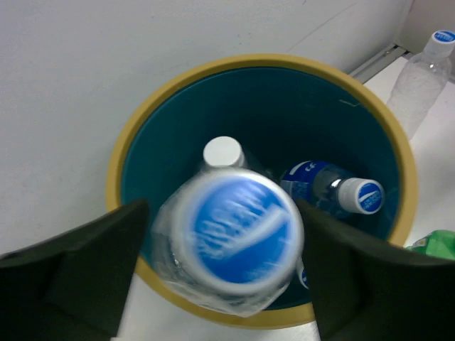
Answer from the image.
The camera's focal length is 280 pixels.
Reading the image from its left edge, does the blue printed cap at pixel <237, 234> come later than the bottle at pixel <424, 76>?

No.

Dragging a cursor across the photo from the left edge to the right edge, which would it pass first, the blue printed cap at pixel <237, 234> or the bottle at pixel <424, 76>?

The blue printed cap.

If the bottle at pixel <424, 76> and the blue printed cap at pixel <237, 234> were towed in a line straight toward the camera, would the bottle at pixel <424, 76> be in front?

No.

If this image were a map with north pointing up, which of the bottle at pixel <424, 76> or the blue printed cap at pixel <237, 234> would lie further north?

The bottle.

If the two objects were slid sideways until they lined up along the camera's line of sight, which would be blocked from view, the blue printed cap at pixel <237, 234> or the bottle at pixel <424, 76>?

The bottle.

